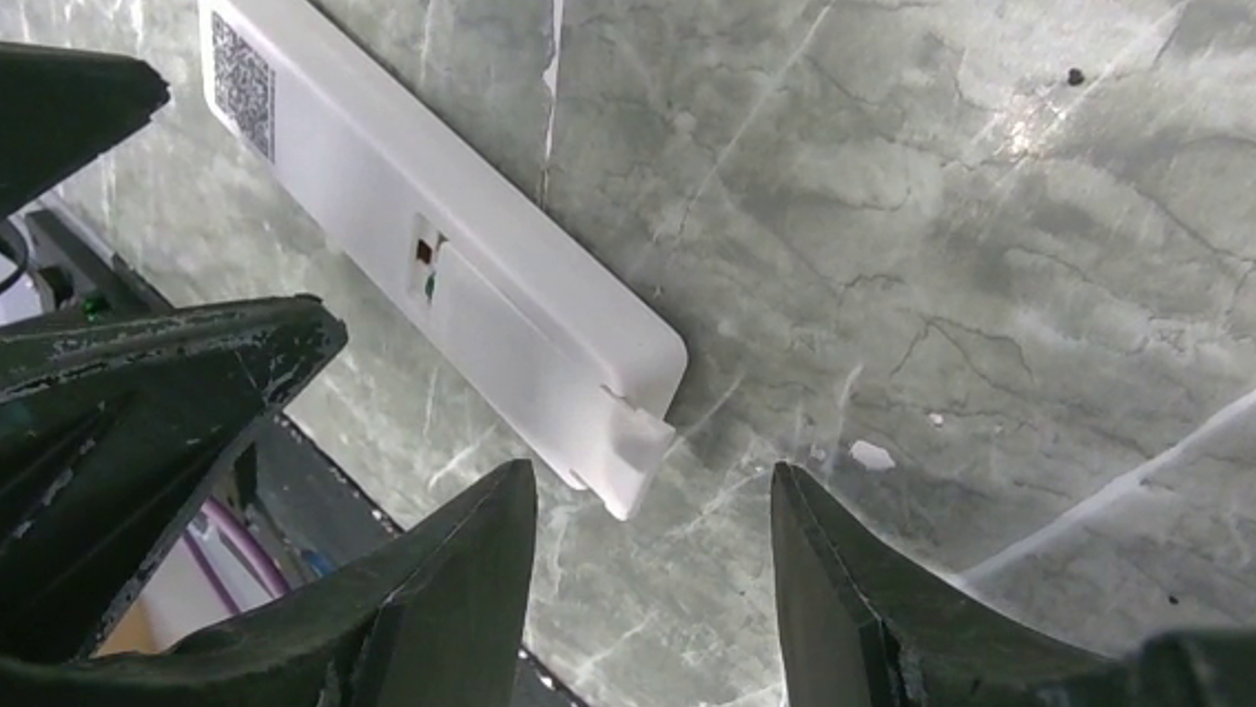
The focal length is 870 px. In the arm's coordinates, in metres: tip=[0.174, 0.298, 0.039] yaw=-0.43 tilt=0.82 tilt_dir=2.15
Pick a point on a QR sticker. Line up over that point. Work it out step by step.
QR sticker: pixel (244, 78)
Where the gripper would land: (746, 424)
Error right in the image ~ -0.131 m
Error up in the image ~ 0.055 m
Image right, in the arm's axes = (cos(yaw), sin(yaw)) = (cos(-0.43), sin(-0.43)) = (0.909, -0.417)
Image up, in the arm's axes = (-sin(yaw), cos(yaw)) = (0.417, 0.909)
Move = error right * image right + error up * image up = -0.131 * (0.909, -0.417) + 0.055 * (0.417, 0.909) = (-0.096, 0.105) m
Target = tip + move = (0.174, 0.298) + (-0.096, 0.105) = (0.078, 0.403) m
Distance to move = sqrt((-0.096)**2 + 0.105**2) = 0.142 m
Lined up before the move (within 0.02 m)? 0.142 >= 0.02, so no
